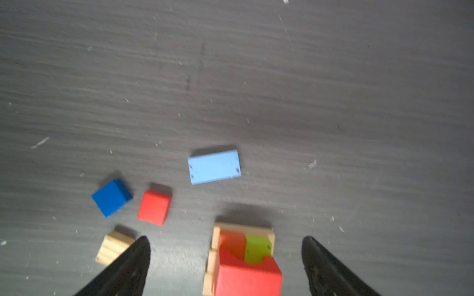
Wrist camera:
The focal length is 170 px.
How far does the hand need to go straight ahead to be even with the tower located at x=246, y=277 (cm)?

2.7 cm forward.

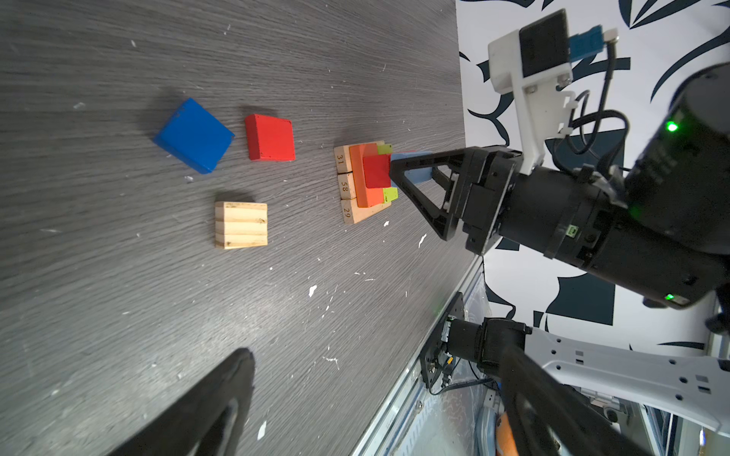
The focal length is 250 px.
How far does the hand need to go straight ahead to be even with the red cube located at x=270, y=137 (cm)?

13.2 cm forward.

